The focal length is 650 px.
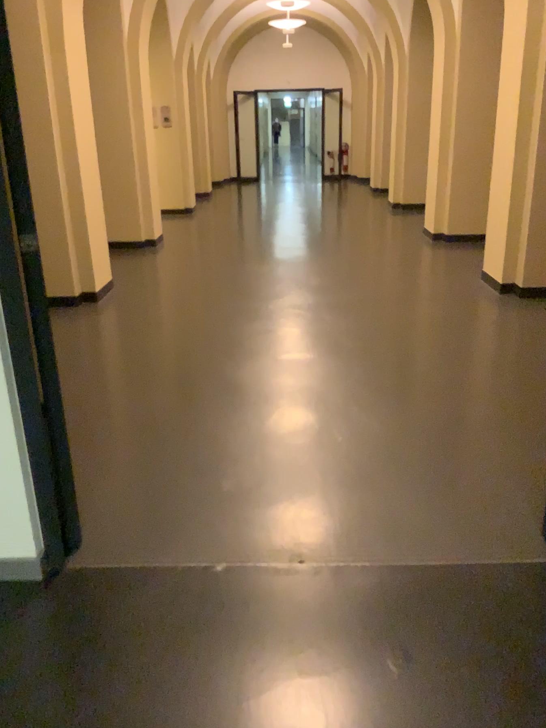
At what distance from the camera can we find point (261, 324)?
4800 millimetres

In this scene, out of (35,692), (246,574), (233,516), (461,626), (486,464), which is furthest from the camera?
(486,464)

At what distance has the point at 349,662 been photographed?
1.80 m

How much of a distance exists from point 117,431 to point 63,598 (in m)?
1.27

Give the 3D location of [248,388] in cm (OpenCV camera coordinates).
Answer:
(-14, 14, 374)

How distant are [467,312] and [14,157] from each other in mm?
3818

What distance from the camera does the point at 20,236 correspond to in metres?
1.92

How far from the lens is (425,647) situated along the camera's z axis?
1.85 metres

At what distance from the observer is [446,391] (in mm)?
3588

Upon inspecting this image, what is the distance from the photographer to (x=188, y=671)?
179cm

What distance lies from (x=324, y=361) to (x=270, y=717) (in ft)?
8.67

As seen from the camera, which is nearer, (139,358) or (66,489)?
(66,489)

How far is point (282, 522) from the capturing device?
8.11 ft

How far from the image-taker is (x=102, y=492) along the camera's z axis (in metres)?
2.71

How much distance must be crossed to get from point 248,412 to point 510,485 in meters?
1.37

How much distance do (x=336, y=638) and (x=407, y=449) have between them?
1.24 metres

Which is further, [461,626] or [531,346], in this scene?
[531,346]

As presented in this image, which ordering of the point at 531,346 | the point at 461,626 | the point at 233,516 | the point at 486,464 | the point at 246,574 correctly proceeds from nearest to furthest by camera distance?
1. the point at 461,626
2. the point at 246,574
3. the point at 233,516
4. the point at 486,464
5. the point at 531,346

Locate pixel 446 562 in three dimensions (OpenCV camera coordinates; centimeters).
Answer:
(59, 67, 222)

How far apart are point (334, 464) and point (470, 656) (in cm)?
117

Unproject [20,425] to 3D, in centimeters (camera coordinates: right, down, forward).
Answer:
(-77, 19, 200)

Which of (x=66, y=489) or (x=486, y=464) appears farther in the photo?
(x=486, y=464)

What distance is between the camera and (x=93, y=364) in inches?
163
